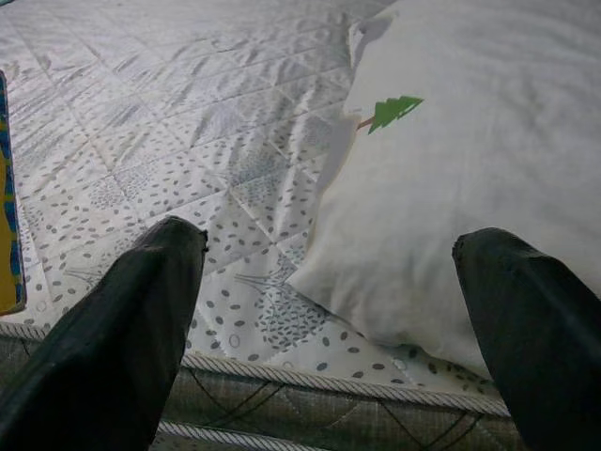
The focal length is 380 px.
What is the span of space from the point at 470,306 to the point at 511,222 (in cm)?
15.4

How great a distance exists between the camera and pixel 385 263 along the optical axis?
26.0cm

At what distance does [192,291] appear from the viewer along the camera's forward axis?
0.095 meters

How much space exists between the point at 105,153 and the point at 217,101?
18.8cm

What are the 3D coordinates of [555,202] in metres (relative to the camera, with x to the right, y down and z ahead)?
(0.147, -0.012, 0.219)

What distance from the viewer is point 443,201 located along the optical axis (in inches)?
9.71

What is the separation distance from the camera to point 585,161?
0.731 ft

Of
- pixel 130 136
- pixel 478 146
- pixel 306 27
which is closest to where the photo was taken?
pixel 478 146

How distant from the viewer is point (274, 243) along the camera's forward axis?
0.389 metres

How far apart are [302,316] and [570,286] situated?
0.271 m

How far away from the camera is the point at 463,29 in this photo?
0.346 m

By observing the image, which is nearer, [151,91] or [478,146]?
[478,146]

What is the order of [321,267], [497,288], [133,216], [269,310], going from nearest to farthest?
[497,288], [321,267], [269,310], [133,216]

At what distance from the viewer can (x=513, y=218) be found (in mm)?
226

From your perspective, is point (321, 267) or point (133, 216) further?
point (133, 216)

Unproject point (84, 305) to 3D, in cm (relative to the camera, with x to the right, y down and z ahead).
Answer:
(-3.5, 1.3, 6.3)

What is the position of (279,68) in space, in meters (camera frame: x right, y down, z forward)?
(-0.036, -0.283, 0.699)

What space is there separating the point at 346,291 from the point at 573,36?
0.858ft

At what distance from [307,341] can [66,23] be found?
0.995 m

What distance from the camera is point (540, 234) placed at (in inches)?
8.59

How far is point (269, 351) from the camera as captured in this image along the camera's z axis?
12.00 inches

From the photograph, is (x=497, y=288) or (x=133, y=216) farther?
(x=133, y=216)

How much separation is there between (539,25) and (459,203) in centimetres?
19.3
